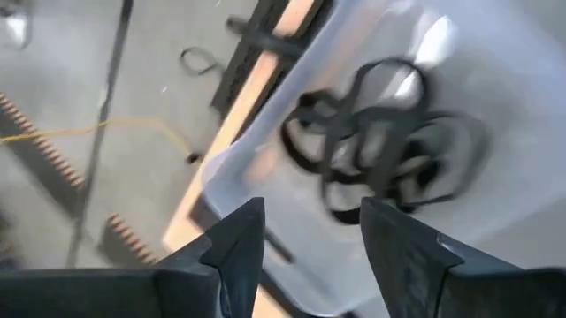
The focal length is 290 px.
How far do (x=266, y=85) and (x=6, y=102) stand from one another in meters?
3.34

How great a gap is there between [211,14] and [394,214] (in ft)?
4.60

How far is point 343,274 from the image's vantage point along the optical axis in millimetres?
276

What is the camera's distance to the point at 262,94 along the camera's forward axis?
0.832ft

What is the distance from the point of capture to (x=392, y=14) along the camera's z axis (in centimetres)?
19.6

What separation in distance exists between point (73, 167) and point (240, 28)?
263.3 cm

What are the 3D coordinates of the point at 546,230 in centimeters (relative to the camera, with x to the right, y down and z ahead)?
(17.5, 4.6, 19.0)

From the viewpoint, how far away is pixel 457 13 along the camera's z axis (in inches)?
7.08

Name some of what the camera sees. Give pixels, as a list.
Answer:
- clear basket (266, 159)

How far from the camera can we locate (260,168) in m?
0.28

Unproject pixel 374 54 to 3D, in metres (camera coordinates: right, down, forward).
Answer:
(0.065, -0.079, 0.209)

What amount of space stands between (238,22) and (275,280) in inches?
9.87

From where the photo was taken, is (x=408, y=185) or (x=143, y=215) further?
(x=143, y=215)

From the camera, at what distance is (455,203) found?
212 mm

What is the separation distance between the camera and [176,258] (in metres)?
0.06

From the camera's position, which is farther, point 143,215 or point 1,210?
point 1,210

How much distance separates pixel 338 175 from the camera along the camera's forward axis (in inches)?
9.45

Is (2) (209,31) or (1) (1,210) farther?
(1) (1,210)
